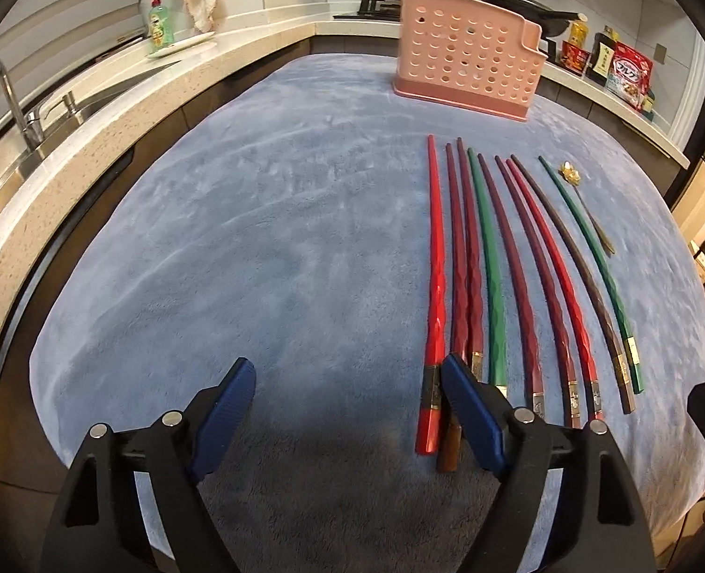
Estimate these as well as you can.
**Question:** Relative to the camera, is the point at (x=332, y=38) nearer than the point at (x=372, y=343)? Reply YES or NO.
**Answer:** NO

**Question:** Relative to the camera, is the point at (x=476, y=211) nearer than the point at (x=456, y=137)? Reply YES or NO.
**Answer:** YES

**Question:** Relative to the camera, is the point at (x=396, y=358) nearer than the point at (x=353, y=149)? Reply YES or NO.
**Answer:** YES

**Question:** Taking depth into account, what's the distance between the point at (x=476, y=211) and the point at (x=353, y=149) (cm)? Leave out the unit.
**Answer:** 10.8

**Question:** Let me know the depth of the point at (x=567, y=152). Answer in cm. Leave out the unit.
**Answer:** 25.7

**Question:** distance the point at (x=396, y=358) and the point at (x=372, y=343)
Answer in cm. Leave out the unit.
**Answer:** 1.3

